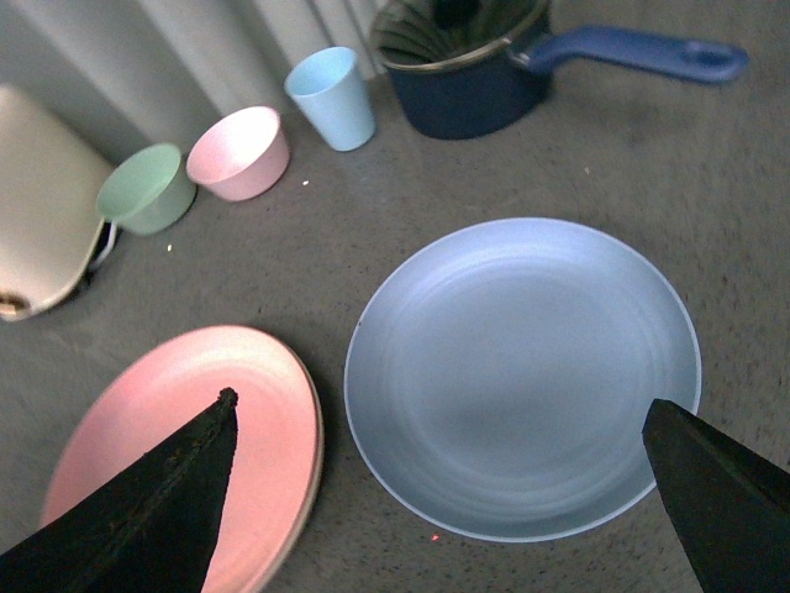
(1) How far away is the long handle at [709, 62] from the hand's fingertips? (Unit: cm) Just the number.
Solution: 32.5
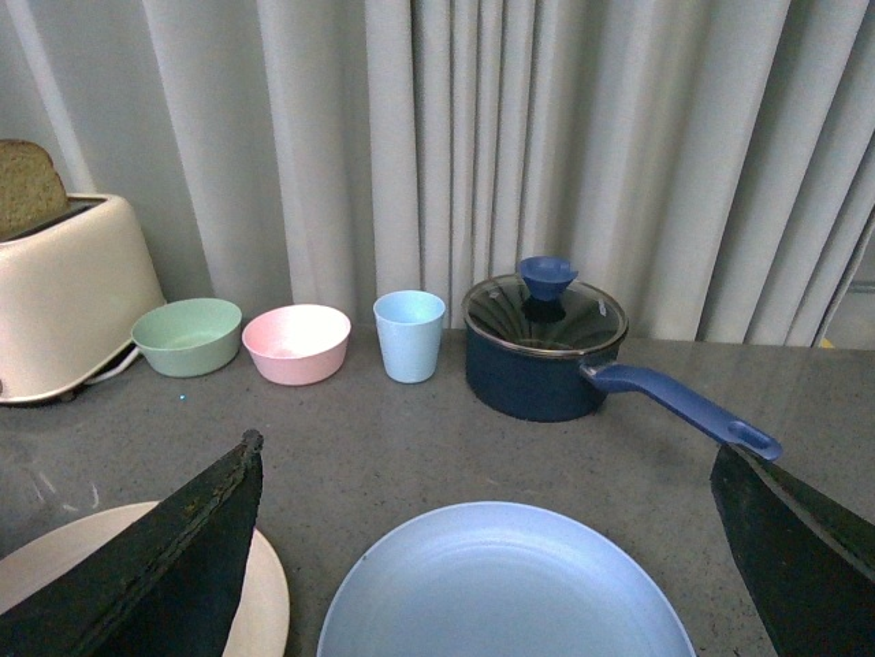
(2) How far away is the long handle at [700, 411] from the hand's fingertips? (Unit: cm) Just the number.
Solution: 36.4
